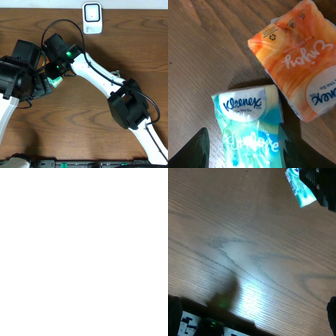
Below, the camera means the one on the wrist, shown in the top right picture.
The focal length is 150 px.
(1) Compute the distance between the fingertips and the orange tissue pack @ x=313, y=60. Report lengths in meters.
Solution: roughly 0.07 m
(2) With 0.03 m more along my pointing direction, would I still be short of the teal tissue pack @ x=252, y=128?
Solution: No.
(3) How far is the teal tissue pack @ x=252, y=128 laterally from where the fingertips are, in meters?
Solution: About 0.01 m right.
